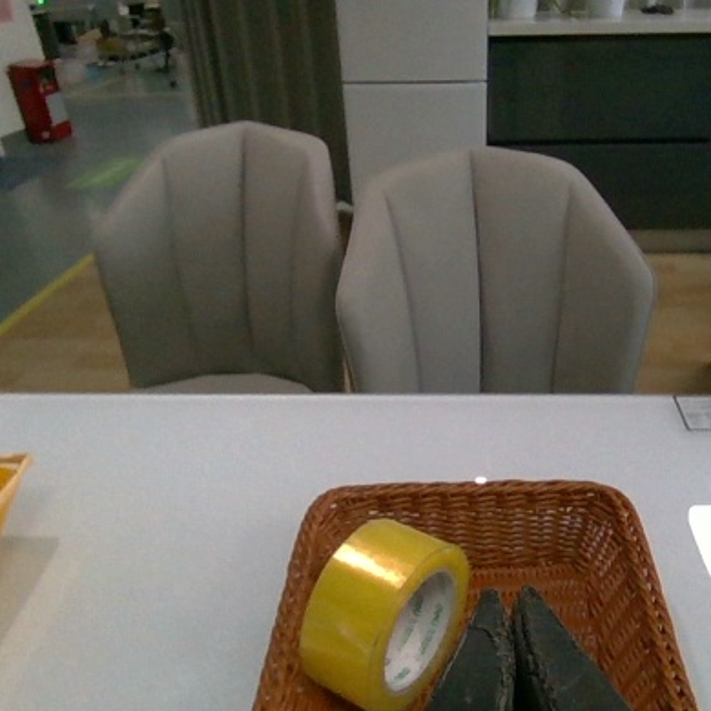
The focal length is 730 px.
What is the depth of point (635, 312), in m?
1.043
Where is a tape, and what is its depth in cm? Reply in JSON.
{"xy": [387, 602], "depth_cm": 41.9}
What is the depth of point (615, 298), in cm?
105.2
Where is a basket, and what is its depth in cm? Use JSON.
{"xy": [556, 536], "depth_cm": 57.3}
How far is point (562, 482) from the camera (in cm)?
56.7
